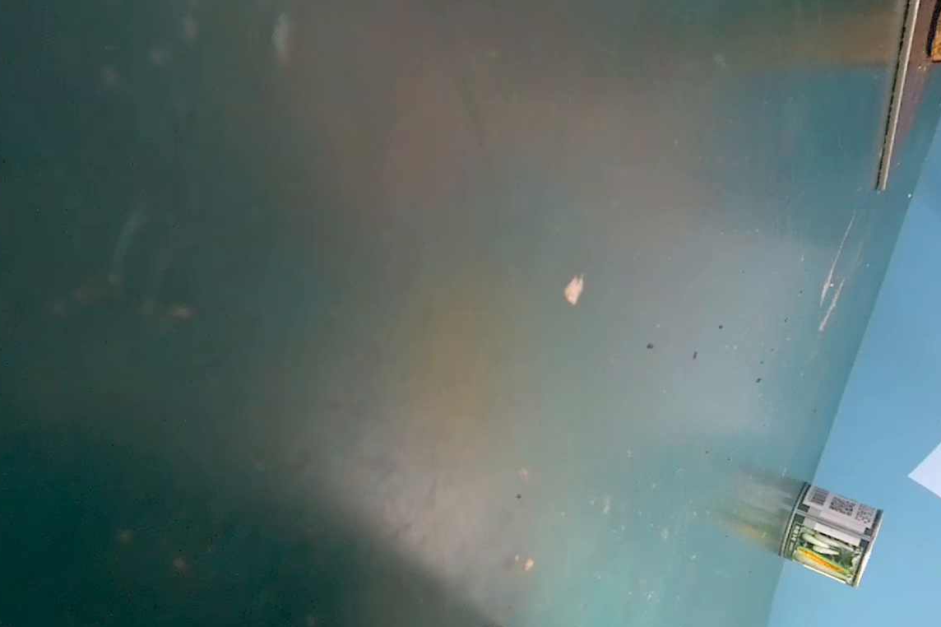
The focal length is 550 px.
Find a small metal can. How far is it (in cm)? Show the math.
Position in the image: (830, 534)
Edges: (816, 571), (844, 498)
Size in the image = √((844 - 816)² + (571 - 498)²) = 78 px
Physical size ≈ 6.4 cm
Distance = focal length · physical size / size in the image = 550 · 6.4 / 78 = 45.1 cm
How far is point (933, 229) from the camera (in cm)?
48.5
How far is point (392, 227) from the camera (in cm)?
7.2
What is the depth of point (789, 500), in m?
0.45
